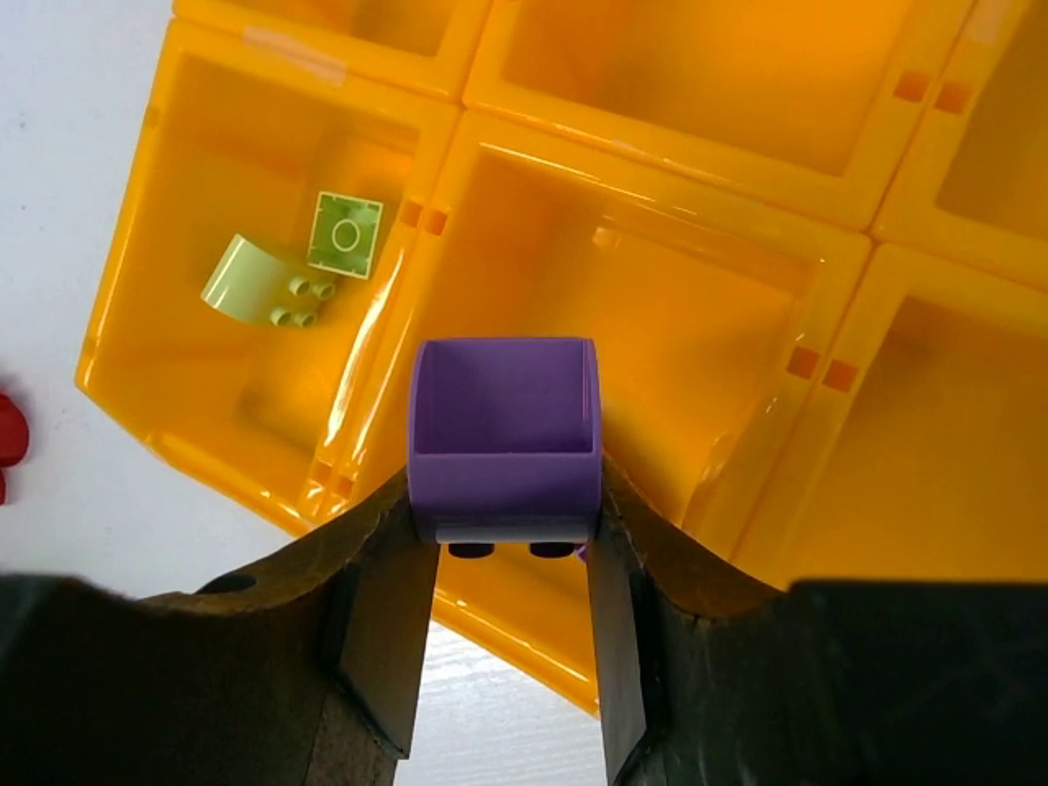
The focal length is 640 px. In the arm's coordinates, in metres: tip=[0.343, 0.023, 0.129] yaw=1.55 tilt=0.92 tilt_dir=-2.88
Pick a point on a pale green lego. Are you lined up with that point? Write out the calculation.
Pale green lego: pixel (256, 287)
Spot straight below the gripper: (621, 434)
Gap right in the picture ≈ -0.139 m
Gap up in the picture ≈ 0.059 m
Picture right, in the arm's axes = (cos(yaw), sin(yaw)) = (cos(1.55), sin(1.55)) = (0.021, 1.000)
Picture up, in the arm's axes = (-sin(yaw), cos(yaw)) = (-1.000, 0.021)
Move = gap right * picture right + gap up * picture up = -0.139 * (0.021, 1.000) + 0.059 * (-1.000, 0.021) = (-0.062, -0.138) m
New position = tip + move = (0.343, 0.023) + (-0.062, -0.138) = (0.281, -0.115) m
Distance to move = sqrt((-0.062)^2 + (-0.138)^2) = 0.151 m
Lined up (within 0.02 m)? 0.151 >= 0.02, so no
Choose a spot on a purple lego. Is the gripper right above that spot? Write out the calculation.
Purple lego: pixel (503, 418)
Spot straight below the gripper: (621, 434)
Gap right in the picture ≈ 0.008 m (measured in the arm's xy plane; from this camera angle, the point appears left of the landing spot)
Gap up in the picture ≈ 0.013 m
Picture right, in the arm's axes = (cos(yaw), sin(yaw)) = (cos(1.55), sin(1.55)) = (0.021, 1.000)
Picture up, in the arm's axes = (-sin(yaw), cos(yaw)) = (-1.000, 0.021)
Move = gap right * picture right + gap up * picture up = 0.008 * (0.021, 1.000) + 0.013 * (-1.000, 0.021) = (-0.013, 0.008) m
New position = tip + move = (0.343, 0.023) + (-0.013, 0.008) = (0.330, 0.031) m
Distance to move = sqrt((-0.013)^2 + 0.008^2) = 0.015 m
Lined up (within 0.02 m)? 0.015 < 0.02, so yes
